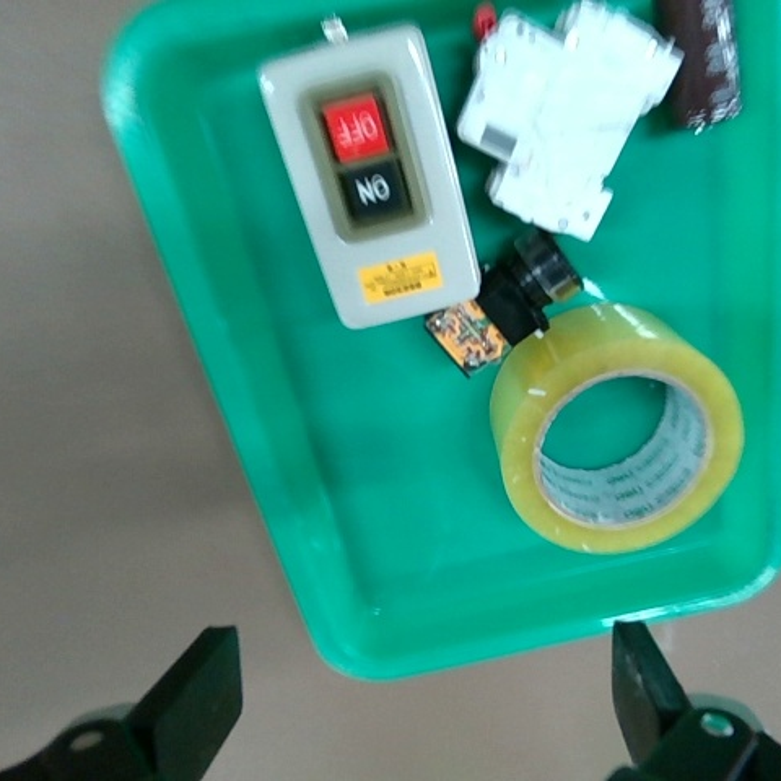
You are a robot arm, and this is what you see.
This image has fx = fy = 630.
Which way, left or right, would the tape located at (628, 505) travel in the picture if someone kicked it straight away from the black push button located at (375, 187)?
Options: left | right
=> right
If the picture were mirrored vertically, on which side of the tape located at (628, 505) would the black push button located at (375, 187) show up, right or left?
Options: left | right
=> left
